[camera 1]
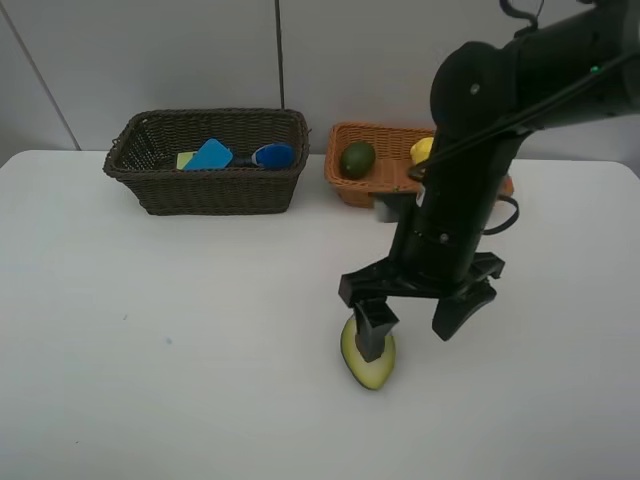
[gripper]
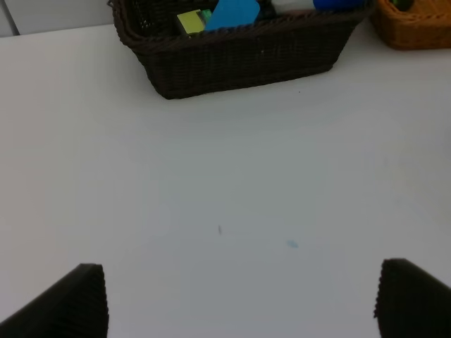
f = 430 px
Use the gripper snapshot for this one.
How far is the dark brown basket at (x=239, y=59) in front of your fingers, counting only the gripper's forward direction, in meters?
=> 0.399 meters
